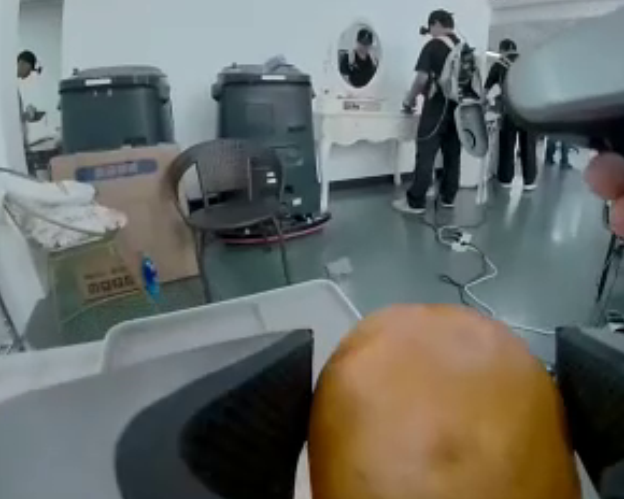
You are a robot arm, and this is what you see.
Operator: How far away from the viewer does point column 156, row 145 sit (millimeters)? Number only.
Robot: 1510
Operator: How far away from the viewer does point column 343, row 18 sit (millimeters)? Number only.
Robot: 2216
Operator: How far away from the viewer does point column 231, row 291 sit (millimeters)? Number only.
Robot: 1648
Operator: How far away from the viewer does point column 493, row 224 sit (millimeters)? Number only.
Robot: 2115
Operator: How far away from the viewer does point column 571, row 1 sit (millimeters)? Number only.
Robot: 2653
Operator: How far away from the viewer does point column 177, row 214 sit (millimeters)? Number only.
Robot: 1614
